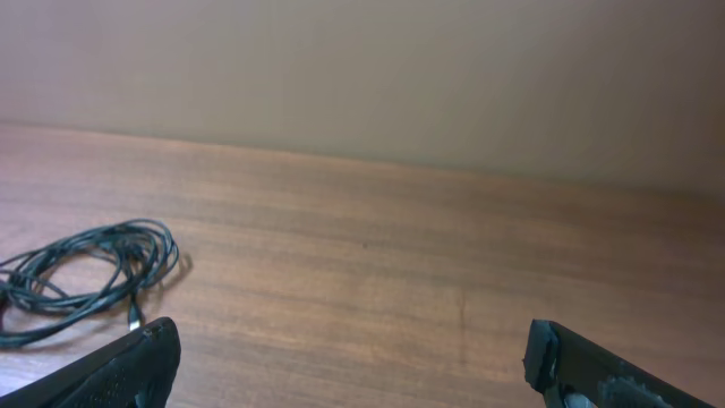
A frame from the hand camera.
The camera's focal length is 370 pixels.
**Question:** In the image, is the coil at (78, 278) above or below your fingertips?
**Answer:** above

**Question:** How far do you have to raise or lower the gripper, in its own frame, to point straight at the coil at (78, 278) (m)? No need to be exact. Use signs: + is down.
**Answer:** +0.14

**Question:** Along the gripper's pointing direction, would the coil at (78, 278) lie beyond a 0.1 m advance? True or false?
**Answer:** true

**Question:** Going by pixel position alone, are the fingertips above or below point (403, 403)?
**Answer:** above

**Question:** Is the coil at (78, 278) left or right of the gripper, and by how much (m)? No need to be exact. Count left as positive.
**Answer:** +0.27

